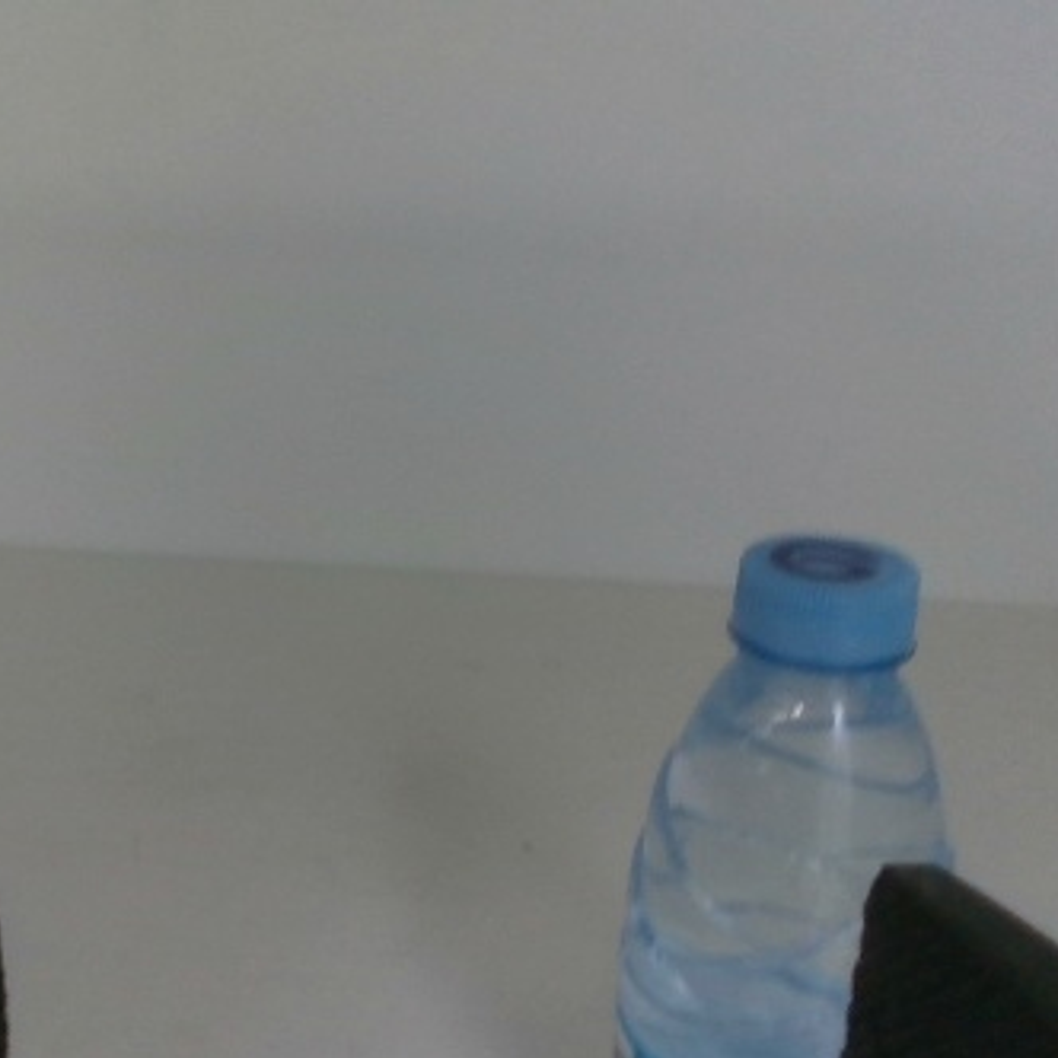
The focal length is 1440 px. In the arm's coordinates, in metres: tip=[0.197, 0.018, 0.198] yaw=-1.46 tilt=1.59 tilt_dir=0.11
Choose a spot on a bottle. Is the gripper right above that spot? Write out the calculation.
Bottle: pixel (791, 807)
Going straight down, the gripper lands: below the image
Gap right in the image ≈ 0.067 m
Gap up in the image ≈ 0.121 m
Image right, in the arm's axes = (cos(yaw), sin(yaw)) = (cos(-1.46), sin(-1.46)) = (0.111, -0.994)
Image up, in the arm's axes = (-sin(yaw), cos(yaw)) = (0.994, 0.111)
Move = gap right * image right + gap up * image up = 0.067 * (0.111, -0.994) + 0.121 * (0.994, 0.111) = (0.128, -0.053) m
New position = tip + move = (0.197, 0.018) + (0.128, -0.053) = (0.325, -0.035) m
Length of the move = sqrt(0.128^2 + (-0.053)^2) = 0.139 m
Lined up (within 0.02 m)? 0.139 >= 0.02, so no
